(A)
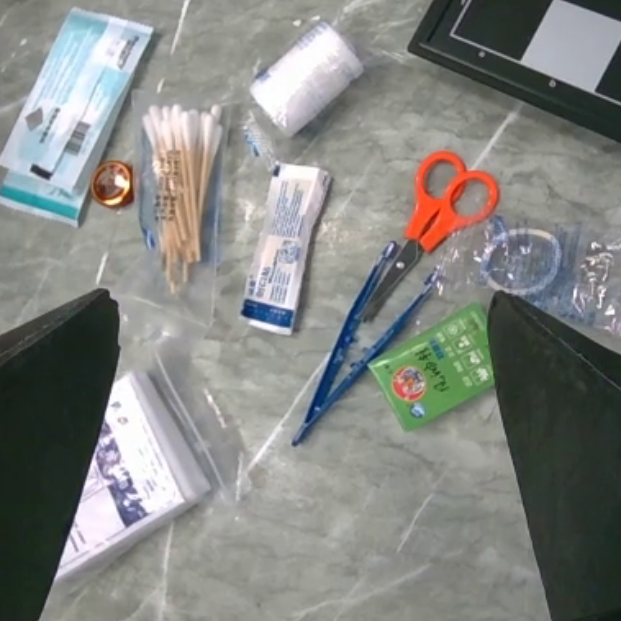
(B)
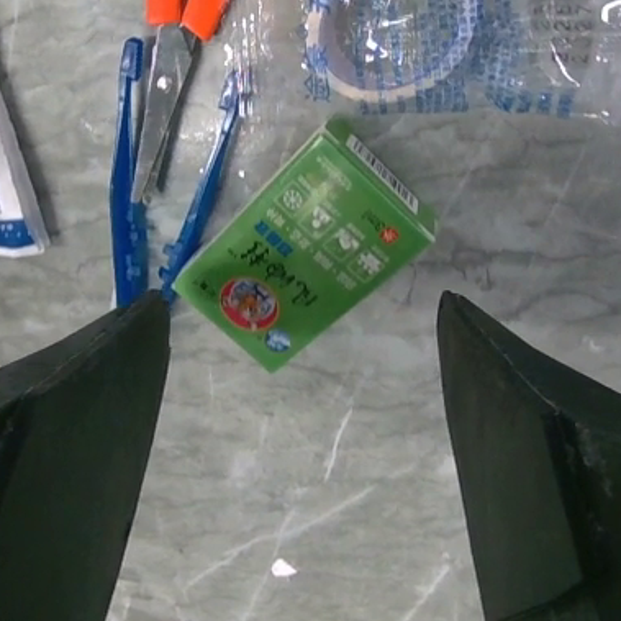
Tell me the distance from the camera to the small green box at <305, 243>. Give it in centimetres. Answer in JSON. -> {"value_cm": 14.8}
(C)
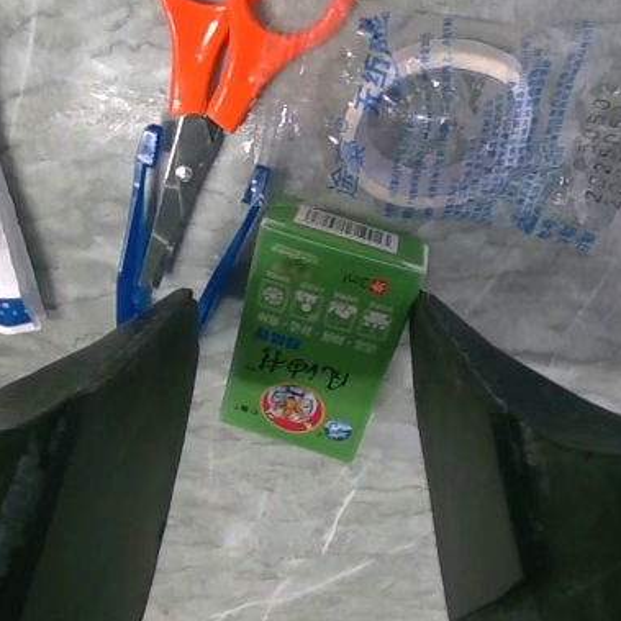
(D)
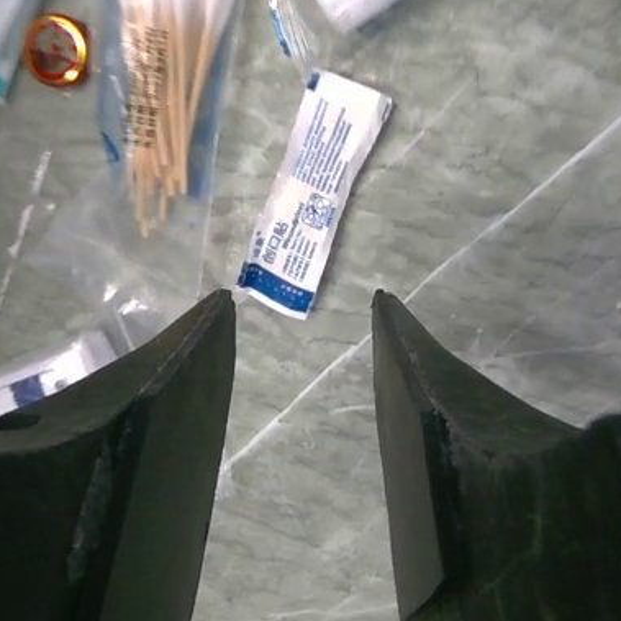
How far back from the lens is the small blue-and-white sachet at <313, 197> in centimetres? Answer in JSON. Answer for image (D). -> {"value_cm": 21.9}
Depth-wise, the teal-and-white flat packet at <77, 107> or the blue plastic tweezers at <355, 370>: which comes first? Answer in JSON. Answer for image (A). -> {"value": "blue plastic tweezers"}
